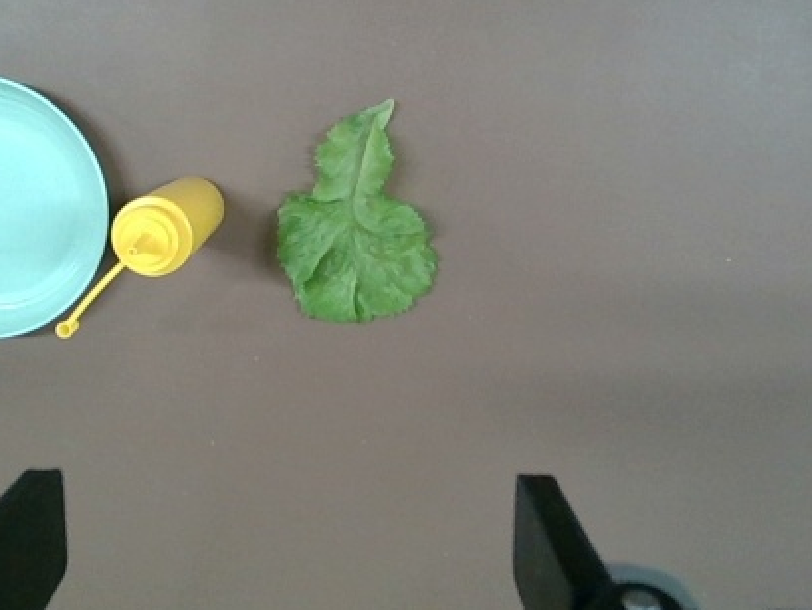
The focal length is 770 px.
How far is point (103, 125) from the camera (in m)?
0.58
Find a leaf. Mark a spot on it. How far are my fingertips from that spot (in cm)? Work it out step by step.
Where the fingertips would meet: pixel (297, 492), depth ≈ 16.4 cm
Leaf: pixel (357, 258), depth ≈ 57.7 cm
Ahead = object depth - fingertip depth = 57.7 - 16.4 = 41.3 cm
Right of the fingertips ≈ 1.8 cm
Down from the fingertips ≈ -2.6 cm
Straight-line distance = √(ahead² + right² + down²) = √(41.3² + 1.8² + (-2.6)²) = 41.4 cm
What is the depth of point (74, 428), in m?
0.62
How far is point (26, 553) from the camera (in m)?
0.13
